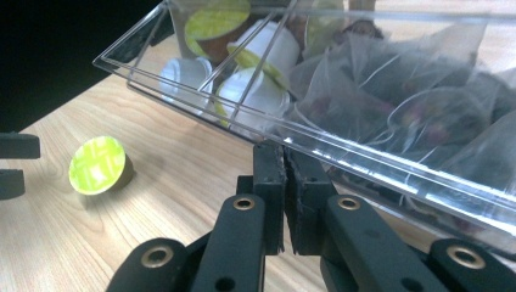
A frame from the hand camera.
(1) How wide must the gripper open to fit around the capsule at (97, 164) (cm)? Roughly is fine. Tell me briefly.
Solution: The width across the capsule at (97, 164) works out to 5 cm.
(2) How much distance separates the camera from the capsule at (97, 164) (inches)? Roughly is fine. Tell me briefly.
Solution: The distance from the camera to the capsule at (97, 164) is 9 in.
